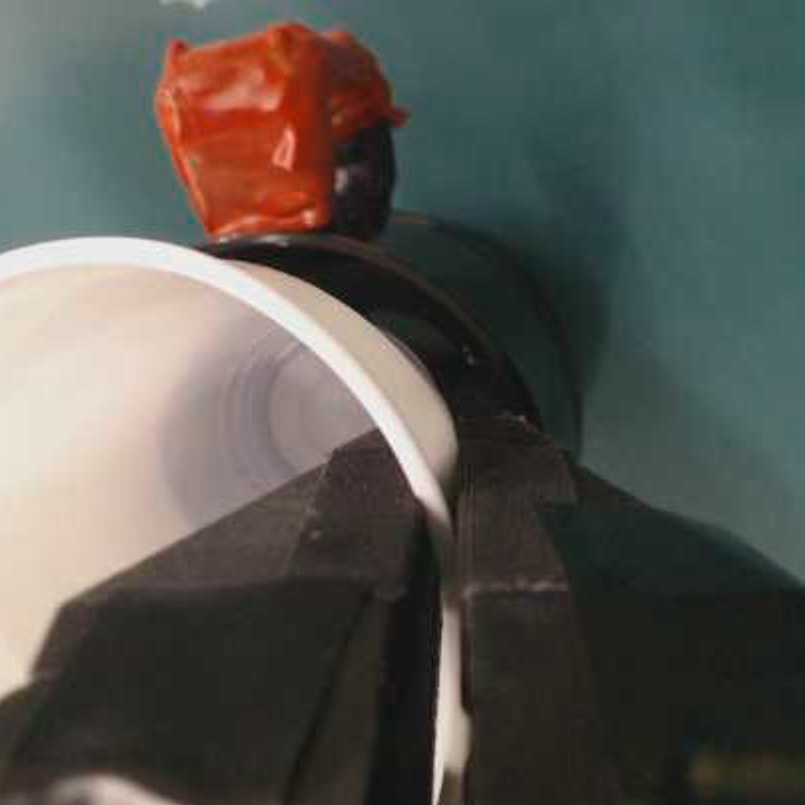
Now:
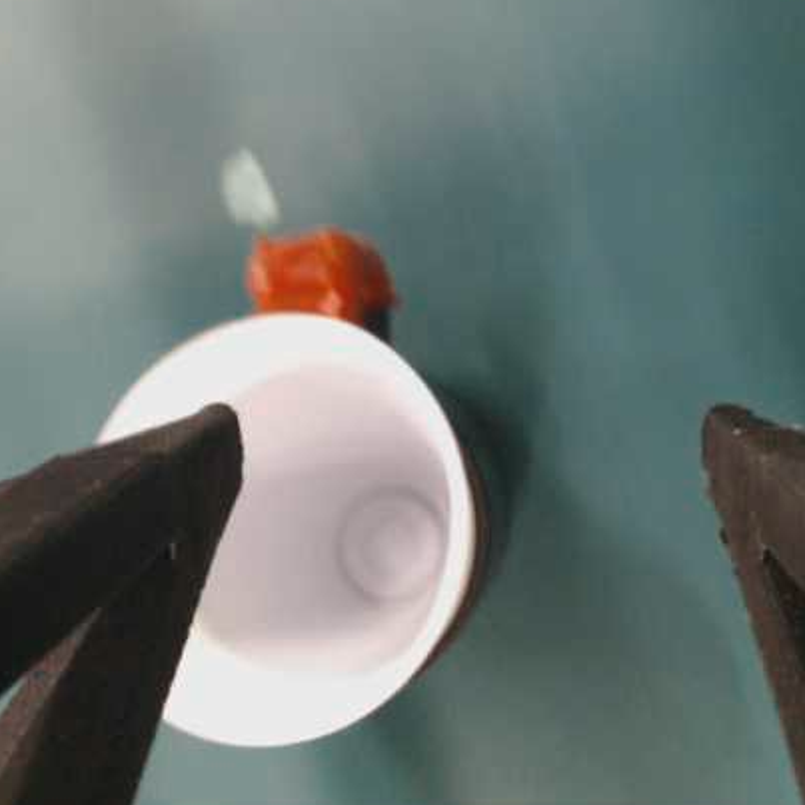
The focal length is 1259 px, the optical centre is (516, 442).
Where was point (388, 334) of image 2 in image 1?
[388, 162]
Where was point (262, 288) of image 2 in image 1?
[172, 124]
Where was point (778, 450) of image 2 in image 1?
on the gripper
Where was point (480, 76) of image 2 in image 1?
out of view
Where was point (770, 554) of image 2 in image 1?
on the gripper
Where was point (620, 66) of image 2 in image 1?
out of view
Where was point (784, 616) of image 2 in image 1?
on the gripper
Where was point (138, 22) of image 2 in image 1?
out of view
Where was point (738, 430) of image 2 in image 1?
on the gripper
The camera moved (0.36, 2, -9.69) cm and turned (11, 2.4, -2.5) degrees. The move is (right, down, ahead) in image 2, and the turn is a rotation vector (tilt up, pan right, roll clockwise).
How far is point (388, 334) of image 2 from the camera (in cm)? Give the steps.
Match in image 1: (388, 162)
Lens distortion: small
With the camera's turn undone = (388, 162) rotated by (-11, -2.4, 2.5) degrees = (345, 401)
Shift in y = 401 - 334 = 67 px
Pixels from centre = 401 - 442 = -41 px
Depth = (focal length · move down - pixels from centre · move ahead) / shift = (1259 · 2 - (-41) · (-9.69)) / 67 = (2518 - 397.29) / 67 = 2120.71 / 67 = 31.7 cm
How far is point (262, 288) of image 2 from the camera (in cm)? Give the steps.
Match in image 1: (172, 124)
Lens distortion: small
With the camera's turn undone = (172, 124) rotated by (-11, -2.4, 2.5) degrees = (135, 354)
Shift in x = 135 - 262 = -127 px
Pixels from centre = 135 - 516 = -381 px
Depth = (focal length · move right - pixels from centre · move ahead) / shift = (1259 · 0.36 - (-381) · (-9.69)) / (-127) = (453.24 - 3691.89) / (-127) = -3238.65 / (-127) = 25.5 cm
